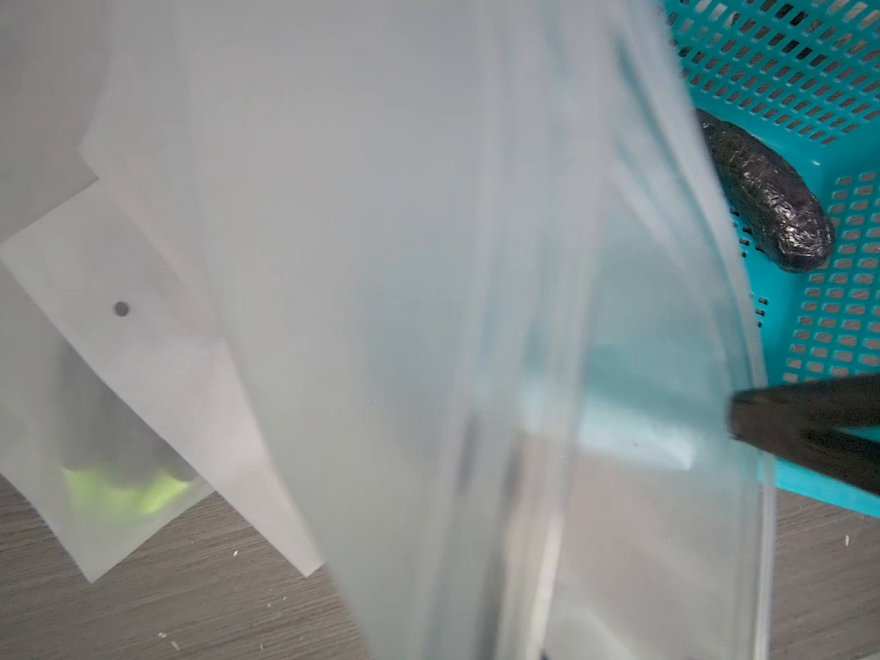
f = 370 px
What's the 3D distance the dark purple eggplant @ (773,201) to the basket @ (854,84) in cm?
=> 8.0cm
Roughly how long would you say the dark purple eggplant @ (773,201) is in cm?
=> 12.3cm
